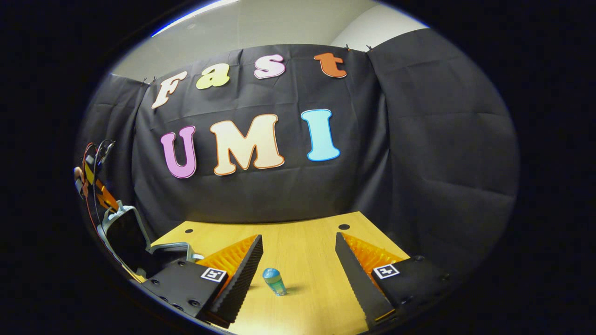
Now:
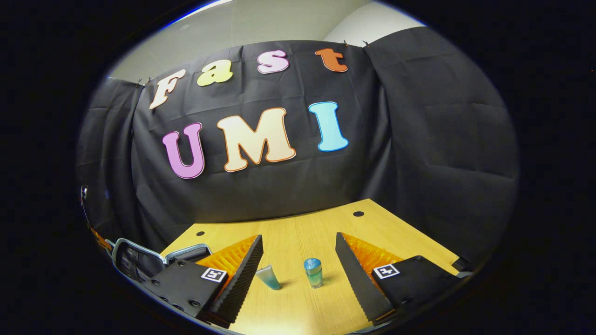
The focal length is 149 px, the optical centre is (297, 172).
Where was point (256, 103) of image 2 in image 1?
[249, 109]
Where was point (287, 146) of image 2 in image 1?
[276, 153]
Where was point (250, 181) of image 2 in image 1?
[239, 185]
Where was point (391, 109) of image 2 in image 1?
[391, 118]
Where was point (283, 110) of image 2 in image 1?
[275, 117]
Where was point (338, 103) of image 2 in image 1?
[333, 110]
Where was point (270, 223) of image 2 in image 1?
[256, 227]
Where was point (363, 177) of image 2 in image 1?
[354, 190]
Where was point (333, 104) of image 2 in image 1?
[326, 112]
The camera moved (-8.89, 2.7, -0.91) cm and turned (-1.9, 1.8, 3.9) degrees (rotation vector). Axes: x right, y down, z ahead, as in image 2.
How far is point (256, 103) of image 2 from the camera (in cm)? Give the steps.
In image 1: (249, 109)
Lens distortion: too large to triangulate
Depth: about 71.1 cm
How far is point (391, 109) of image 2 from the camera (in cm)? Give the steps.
In image 1: (391, 118)
Lens distortion: too large to triangulate
Depth: about 81.5 cm
